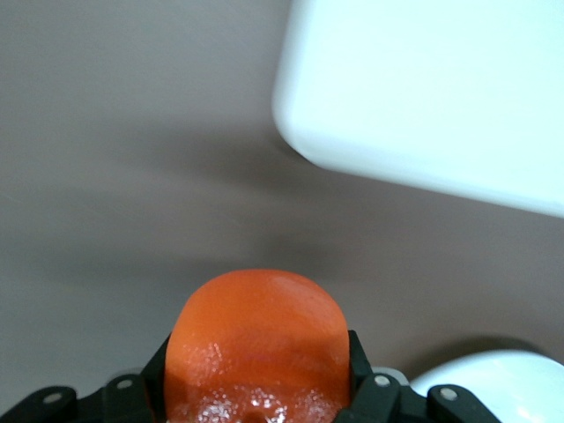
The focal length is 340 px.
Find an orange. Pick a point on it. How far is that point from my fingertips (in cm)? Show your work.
Where the fingertips would meet: at (263, 344), depth ≈ 16.4 cm
Orange: at (257, 350), depth ≈ 11.8 cm
Forward = object depth − fingertip depth = 11.8 − 16.4 = -4.6 cm
Right of the fingertips ≈ 0.1 cm
Down from the fingertips ≈ -1.6 cm
Distance = √(forward² + right² + down²) = √((-4.6)² + 0.1² + (-1.6)²) = 4.9 cm
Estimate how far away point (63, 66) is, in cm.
21.2
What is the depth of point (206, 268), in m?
0.275
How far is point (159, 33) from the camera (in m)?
0.211
